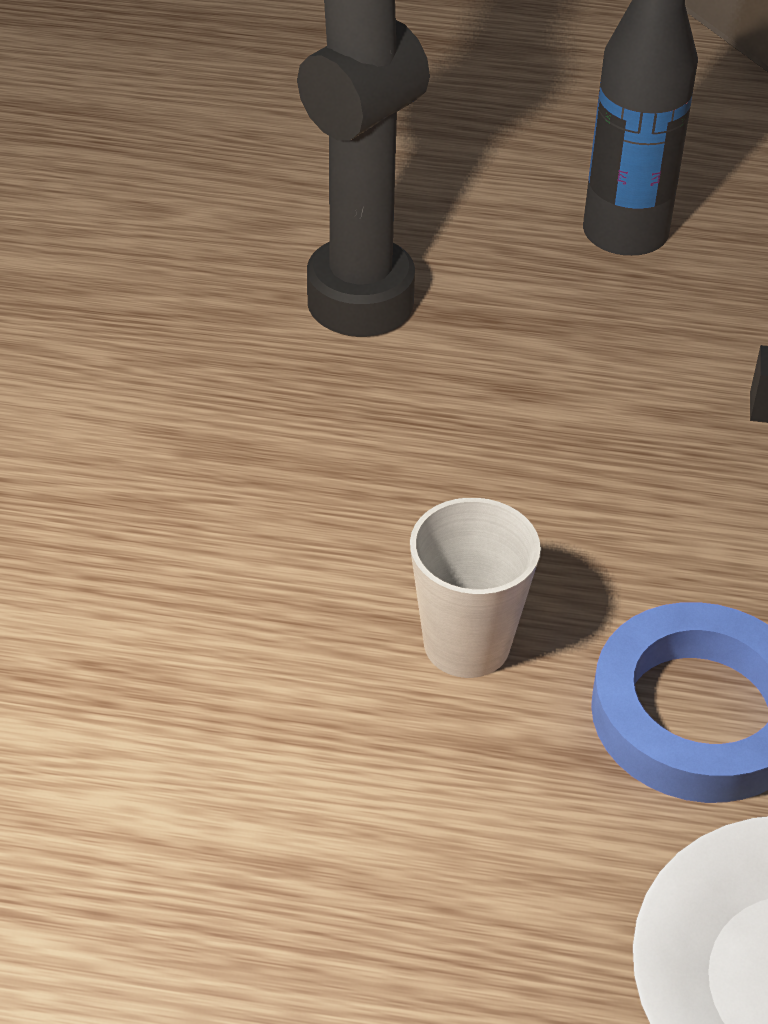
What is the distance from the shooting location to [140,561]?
41.53 inches

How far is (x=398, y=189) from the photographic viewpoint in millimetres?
1302

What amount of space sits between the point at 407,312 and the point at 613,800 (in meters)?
0.387

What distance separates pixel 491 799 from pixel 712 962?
139 mm

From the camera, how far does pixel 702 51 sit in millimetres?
1432

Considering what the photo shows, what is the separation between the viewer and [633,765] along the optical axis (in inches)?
37.48

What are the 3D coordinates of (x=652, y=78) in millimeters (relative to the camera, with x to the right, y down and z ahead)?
(168, -272, 1155)

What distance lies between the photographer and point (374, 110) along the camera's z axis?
3.495 feet

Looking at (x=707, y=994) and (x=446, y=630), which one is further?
(x=446, y=630)

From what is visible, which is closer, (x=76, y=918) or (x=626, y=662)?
(x=76, y=918)

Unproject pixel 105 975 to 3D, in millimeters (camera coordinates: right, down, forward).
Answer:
(-132, 220, 873)

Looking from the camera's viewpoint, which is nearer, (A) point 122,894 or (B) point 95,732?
(A) point 122,894

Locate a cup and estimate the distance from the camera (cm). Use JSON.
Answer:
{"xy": [472, 560], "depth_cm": 100.6}

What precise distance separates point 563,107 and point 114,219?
1.153ft

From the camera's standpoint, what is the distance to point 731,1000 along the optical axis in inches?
34.11

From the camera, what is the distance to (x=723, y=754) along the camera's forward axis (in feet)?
3.083

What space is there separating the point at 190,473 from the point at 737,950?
1.410 feet

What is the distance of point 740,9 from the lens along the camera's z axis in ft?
4.529
